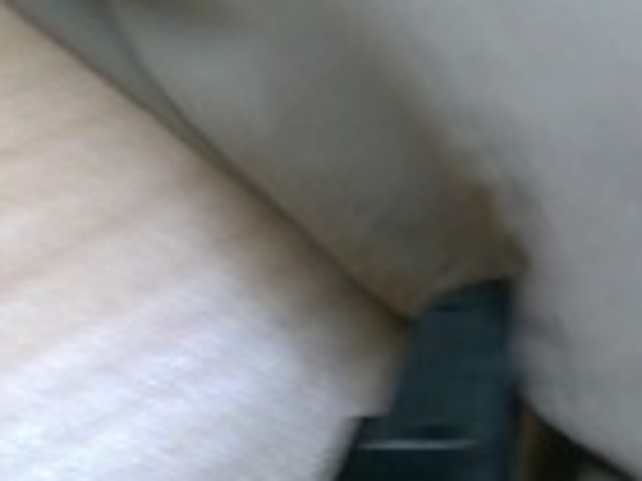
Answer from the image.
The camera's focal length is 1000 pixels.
From where the camera is, is pixel (282, 148) the more distant one compared to pixel (612, 263)?
yes
How far off is pixel (208, 464) from whoever took this picture? No need to be exact. Reply in plain English.
0.13 meters or so.
Could you estimate how far pixel (34, 373) is from the camera? No need to be exact. Reply in plain English.
It's 0.14 meters away.
Estimate the camera's range to pixel (341, 38). No need to be exact. Reply in plain English.
0.12 meters, roughly.
Give me the range from the camera to pixel (282, 368). No need to be exact. Reply in plain English.
Estimated at 0.14 meters.
I'd like to know the distance between pixel (341, 38) and pixel (208, 464). No need to be exact. Reply in plain English.
Best guess: 0.06 meters.
Report the depth value at pixel (222, 359). No need to be exact. Reply in plain English.
Pixel (222, 359) sits about 0.14 meters away.
